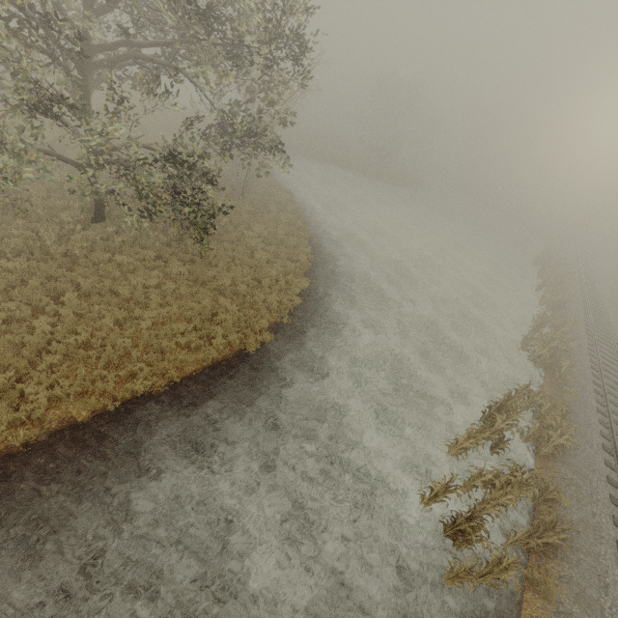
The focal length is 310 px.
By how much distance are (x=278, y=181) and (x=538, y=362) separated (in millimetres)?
24637

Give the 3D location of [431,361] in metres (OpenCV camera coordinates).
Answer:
(6.14, 2.64, 15.52)

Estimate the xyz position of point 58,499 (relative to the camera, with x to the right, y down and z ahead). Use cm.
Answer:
(-544, 414, 671)

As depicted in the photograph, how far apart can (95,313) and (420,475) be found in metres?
12.1

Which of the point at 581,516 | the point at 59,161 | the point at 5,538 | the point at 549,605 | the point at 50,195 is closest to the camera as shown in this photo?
the point at 5,538

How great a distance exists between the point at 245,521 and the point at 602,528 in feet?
38.2

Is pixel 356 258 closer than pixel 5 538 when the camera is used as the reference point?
No

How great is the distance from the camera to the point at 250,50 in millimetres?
9289

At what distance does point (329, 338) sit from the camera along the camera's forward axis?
46.0ft

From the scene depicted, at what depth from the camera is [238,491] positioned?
8.10 meters

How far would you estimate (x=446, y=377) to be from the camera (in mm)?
15008

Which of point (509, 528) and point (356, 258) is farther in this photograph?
point (356, 258)

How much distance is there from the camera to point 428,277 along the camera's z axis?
2386 cm

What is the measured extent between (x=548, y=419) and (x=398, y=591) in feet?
33.4

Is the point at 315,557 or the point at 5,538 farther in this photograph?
the point at 315,557

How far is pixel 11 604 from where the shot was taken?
18.0 feet

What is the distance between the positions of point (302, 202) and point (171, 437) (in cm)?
2249

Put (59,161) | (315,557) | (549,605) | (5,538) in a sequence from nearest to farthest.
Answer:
(5,538)
(315,557)
(549,605)
(59,161)

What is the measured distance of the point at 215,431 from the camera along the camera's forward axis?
29.6 ft

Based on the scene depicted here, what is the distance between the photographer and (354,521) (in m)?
8.52
